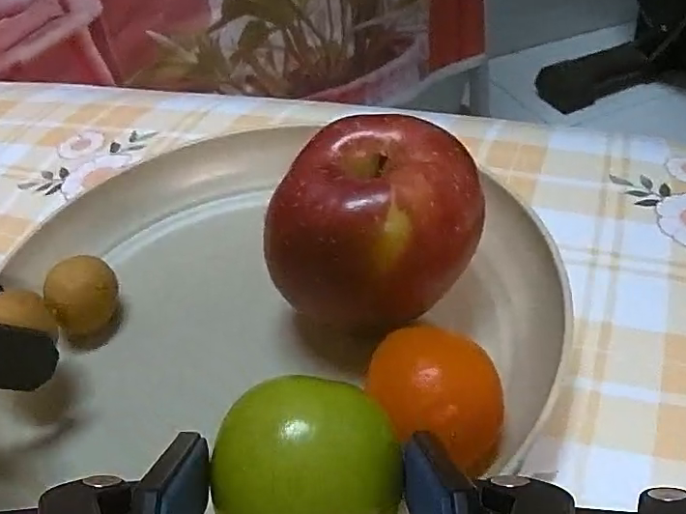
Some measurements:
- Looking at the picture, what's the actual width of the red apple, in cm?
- approx. 5.8 centimeters
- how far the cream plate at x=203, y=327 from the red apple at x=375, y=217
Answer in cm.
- approx. 8.1 centimeters
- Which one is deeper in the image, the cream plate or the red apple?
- the cream plate
